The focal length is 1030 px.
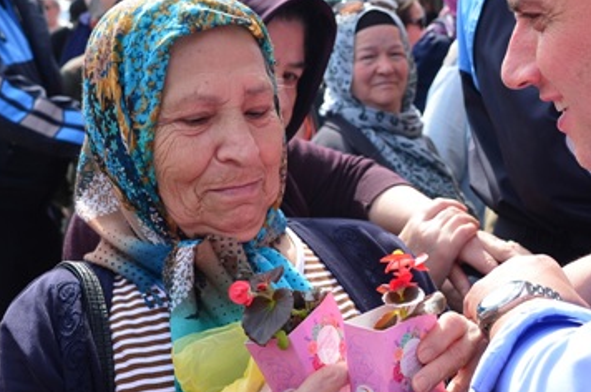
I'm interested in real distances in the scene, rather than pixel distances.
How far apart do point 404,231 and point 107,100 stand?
73cm

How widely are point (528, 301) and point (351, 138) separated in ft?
8.84

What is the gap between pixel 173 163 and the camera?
200cm

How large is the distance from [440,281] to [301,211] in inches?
27.5

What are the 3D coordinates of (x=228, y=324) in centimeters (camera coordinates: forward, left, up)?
(188, 12, -23)

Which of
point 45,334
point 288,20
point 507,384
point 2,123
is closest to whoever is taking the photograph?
point 507,384

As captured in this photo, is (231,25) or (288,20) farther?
(288,20)

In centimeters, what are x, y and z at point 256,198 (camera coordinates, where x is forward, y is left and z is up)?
(206, 8, 0)

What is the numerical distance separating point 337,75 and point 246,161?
8.13 ft

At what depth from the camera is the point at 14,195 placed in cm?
435

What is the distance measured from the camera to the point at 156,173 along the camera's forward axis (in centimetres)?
202

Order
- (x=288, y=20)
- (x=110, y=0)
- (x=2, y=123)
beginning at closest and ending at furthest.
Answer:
(x=288, y=20) → (x=2, y=123) → (x=110, y=0)

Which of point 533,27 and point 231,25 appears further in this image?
point 231,25

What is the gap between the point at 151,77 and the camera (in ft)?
6.49

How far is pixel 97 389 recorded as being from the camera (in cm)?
181

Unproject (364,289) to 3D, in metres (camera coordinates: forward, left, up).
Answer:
(2.14, -0.14, -0.20)

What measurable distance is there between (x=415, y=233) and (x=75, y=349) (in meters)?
0.81

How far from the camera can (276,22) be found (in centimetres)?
284

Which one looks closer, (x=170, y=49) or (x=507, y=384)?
(x=507, y=384)

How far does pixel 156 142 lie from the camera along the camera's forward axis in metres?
2.01

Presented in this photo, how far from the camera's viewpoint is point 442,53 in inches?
286

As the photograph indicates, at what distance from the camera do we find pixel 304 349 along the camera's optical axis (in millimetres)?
1543

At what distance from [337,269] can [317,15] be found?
3.21ft
